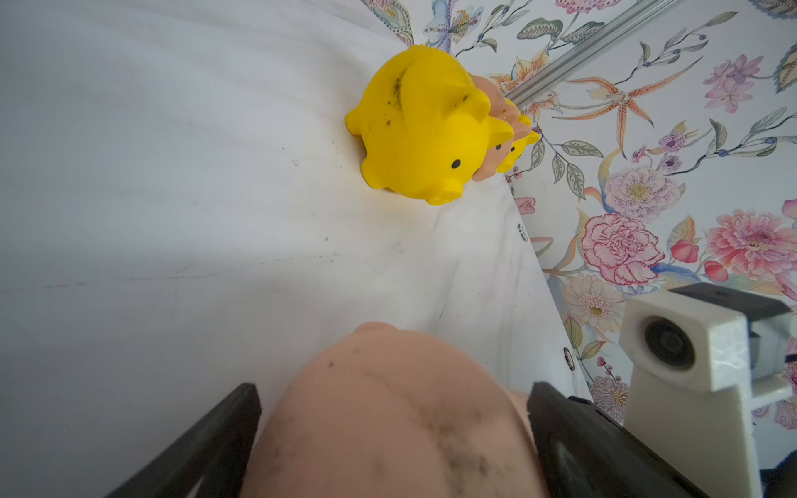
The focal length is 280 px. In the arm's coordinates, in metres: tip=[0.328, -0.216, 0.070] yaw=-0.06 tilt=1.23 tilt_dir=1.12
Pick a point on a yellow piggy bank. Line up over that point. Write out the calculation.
Yellow piggy bank: at (427, 130)
Going straight down, the gripper lands at: (295, 412)
Offset right in the picture ≈ 0.023 m
Offset up in the picture ≈ 0.155 m
Picture right, in the arm's axes = (cos(yaw), sin(yaw)) = (cos(-0.06), sin(-0.06)) = (0.998, -0.060)
Picture up, in the arm's axes = (-sin(yaw), cos(yaw)) = (0.060, 0.998)
Move = offset right * picture right + offset up * picture up = 0.023 * (0.998, -0.060) + 0.155 * (0.060, 0.998) = (0.032, 0.153) m
New position = tip + move = (0.328, -0.216) + (0.032, 0.153) = (0.360, -0.063) m
Length of the move = sqrt(0.032^2 + 0.153^2) = 0.156 m
Lined up already (within 0.02 m)? 0.156 >= 0.02, so no
